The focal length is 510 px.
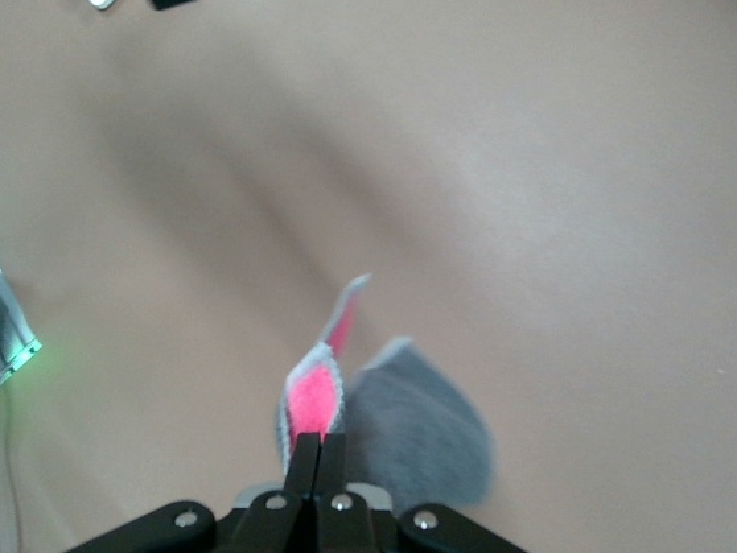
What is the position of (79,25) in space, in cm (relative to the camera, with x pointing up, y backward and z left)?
(33.8, -67.6, 38.9)

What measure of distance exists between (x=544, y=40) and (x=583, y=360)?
0.32 meters

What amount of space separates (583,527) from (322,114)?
0.49m

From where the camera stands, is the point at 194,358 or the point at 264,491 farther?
the point at 194,358

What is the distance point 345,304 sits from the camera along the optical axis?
538 mm

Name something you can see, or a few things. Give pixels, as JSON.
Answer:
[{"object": "towel", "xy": [408, 428]}]

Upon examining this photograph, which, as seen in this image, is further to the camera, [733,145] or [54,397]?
[54,397]

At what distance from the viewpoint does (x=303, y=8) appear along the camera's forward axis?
0.59 metres

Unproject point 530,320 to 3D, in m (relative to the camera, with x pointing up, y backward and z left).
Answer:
(-0.042, -0.491, -0.155)

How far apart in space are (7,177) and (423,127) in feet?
1.85

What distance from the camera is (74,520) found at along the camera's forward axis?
588mm

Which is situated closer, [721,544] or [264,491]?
[264,491]

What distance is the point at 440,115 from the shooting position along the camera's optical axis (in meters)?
0.54

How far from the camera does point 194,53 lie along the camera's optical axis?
62.4 centimetres

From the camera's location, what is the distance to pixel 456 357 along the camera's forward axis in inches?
19.85

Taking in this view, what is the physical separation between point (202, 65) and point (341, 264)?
0.31 m

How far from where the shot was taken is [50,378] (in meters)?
0.62

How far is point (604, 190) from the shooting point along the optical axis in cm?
48.9
